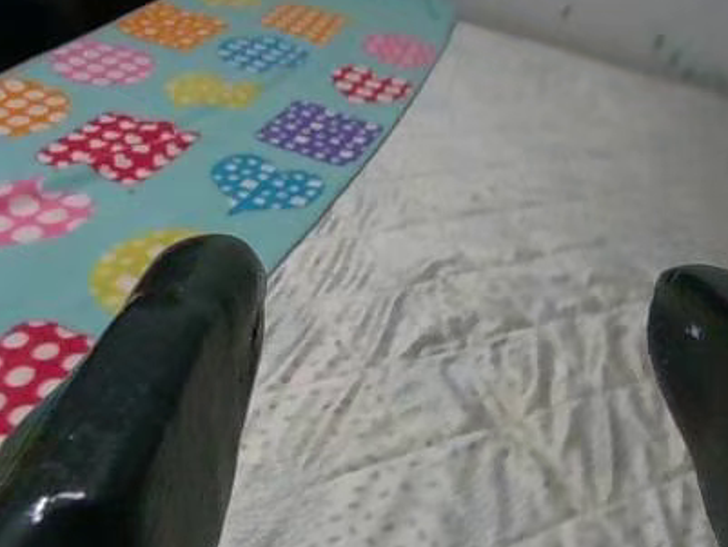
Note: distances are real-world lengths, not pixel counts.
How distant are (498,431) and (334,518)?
0.155 metres

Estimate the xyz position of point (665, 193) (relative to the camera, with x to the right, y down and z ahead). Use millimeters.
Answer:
(403, -106, 948)

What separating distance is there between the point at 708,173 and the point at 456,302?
540mm

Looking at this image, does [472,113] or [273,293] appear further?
[472,113]

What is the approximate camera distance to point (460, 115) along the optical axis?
104.2cm

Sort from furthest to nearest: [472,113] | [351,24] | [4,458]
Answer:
1. [351,24]
2. [472,113]
3. [4,458]

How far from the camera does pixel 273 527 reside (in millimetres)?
498

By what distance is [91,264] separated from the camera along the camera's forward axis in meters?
0.674

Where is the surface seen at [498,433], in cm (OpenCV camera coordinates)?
(10.9, 12.8, 58.9)

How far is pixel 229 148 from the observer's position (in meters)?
0.865

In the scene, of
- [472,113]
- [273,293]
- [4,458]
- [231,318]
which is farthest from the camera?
[472,113]

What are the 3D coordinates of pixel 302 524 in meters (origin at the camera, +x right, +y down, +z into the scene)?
(-0.040, 0.168, 0.503)

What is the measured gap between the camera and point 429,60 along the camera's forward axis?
117.0 cm

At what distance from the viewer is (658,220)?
88.9cm

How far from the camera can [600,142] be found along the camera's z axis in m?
1.045

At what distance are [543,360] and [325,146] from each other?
40.1 cm

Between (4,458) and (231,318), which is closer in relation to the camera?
(4,458)

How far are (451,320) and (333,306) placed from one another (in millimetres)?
111

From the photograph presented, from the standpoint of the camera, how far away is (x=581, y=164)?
978 millimetres

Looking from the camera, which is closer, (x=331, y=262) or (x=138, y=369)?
(x=138, y=369)

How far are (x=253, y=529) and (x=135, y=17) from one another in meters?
0.859

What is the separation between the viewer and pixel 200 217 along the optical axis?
0.753 meters

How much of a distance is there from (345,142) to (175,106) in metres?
0.216
